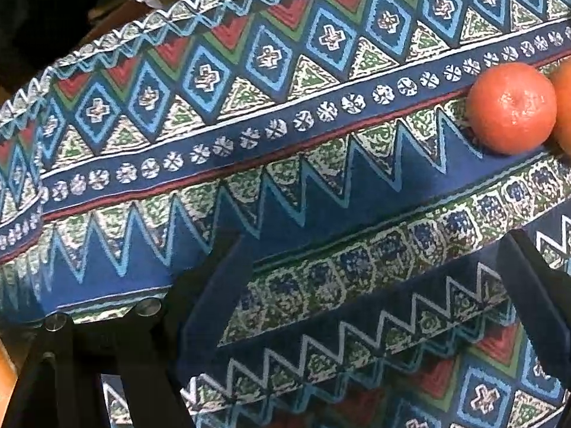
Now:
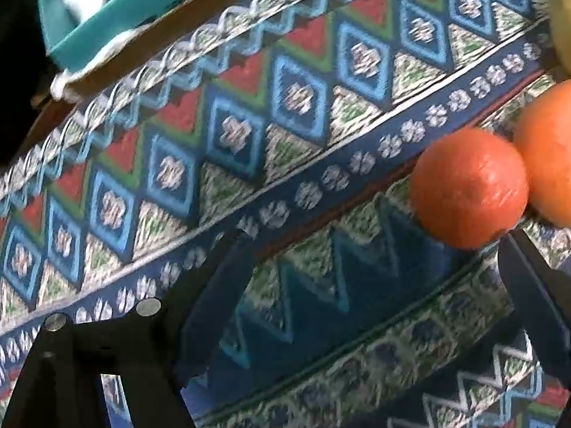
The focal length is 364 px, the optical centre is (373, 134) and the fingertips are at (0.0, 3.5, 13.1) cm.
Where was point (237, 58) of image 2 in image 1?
out of view
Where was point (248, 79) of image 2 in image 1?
out of view
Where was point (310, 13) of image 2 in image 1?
out of view
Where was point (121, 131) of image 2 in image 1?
[231, 17]
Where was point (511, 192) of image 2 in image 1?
[544, 115]
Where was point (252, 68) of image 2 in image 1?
out of view
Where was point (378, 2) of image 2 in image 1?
out of view
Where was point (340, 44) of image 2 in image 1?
out of view
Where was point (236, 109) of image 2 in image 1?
[336, 20]
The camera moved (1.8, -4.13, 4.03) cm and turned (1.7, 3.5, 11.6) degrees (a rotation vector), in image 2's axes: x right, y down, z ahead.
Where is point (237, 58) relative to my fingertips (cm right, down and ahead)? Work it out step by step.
Match in image 1: out of view, so can't triangulate
Depth ≈ 16.3 cm
Right of the camera ≈ -6.5 cm
Down from the camera ≈ -3.6 cm
From the fingertips = (right, down, depth) - fingertips = (-6.5, -3.6, 16.3) - (0.0, 3.5, 13.1) = (-6.5, -7.1, 3.2) cm
Would the fingertips close on that exact spot? no
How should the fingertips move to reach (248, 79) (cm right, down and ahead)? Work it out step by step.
Match in image 1: out of view, so can't triangulate
Depth ≈ 16.3 cm
Right of the camera ≈ -5.9 cm
Down from the camera ≈ -2.6 cm
From the fingertips = (right, down, depth) - fingertips = (-5.9, -2.6, 16.3) - (0.0, 3.5, 13.1) = (-5.9, -6.1, 3.2) cm
Would the fingertips close on that exact spot? no
